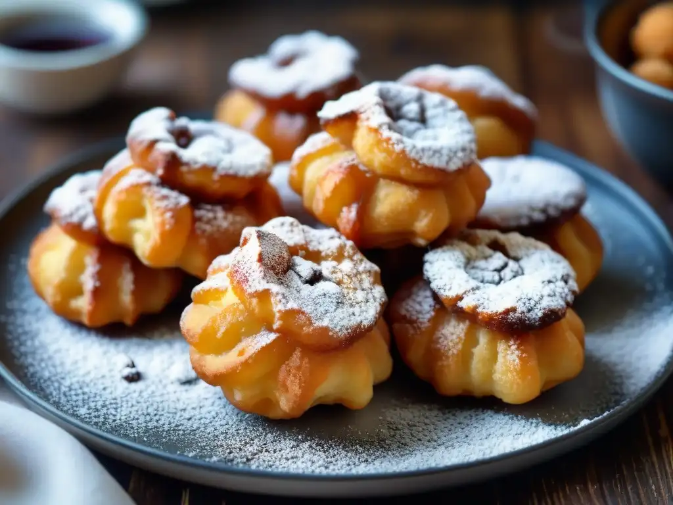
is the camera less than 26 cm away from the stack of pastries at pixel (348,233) No.
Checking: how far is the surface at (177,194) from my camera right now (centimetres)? 46.9 cm.
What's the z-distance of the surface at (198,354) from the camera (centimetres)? 44.0 cm.
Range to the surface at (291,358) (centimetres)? 43.3 cm.
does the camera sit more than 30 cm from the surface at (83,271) Yes.
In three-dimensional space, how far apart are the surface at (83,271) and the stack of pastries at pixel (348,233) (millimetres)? 103 mm.
